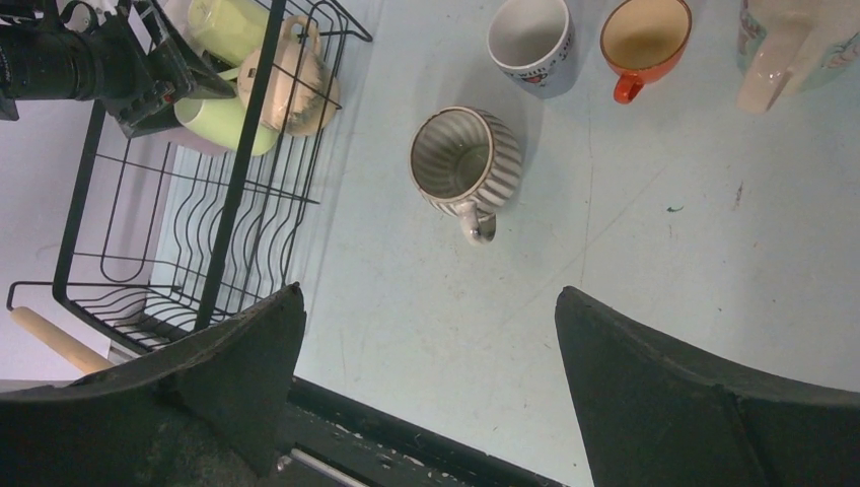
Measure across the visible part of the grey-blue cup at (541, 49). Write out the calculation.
True size ≈ 6.9 cm
Edge pixels: (489, 49), (573, 49)
Size in pixels = 573 - 489 = 84 px
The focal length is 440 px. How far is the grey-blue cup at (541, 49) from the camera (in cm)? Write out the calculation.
Distance = focal length · true size / size in pixels = 440 · 6.9 / 84 = 36.1 cm
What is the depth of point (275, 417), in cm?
12.0
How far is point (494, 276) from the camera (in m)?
0.43
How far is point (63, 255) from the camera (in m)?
0.56
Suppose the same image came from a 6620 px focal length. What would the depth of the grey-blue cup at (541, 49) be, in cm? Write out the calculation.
Distance = focal length · true size / size in pixels = 6620 · 6.9 / 84 = 543.8 cm
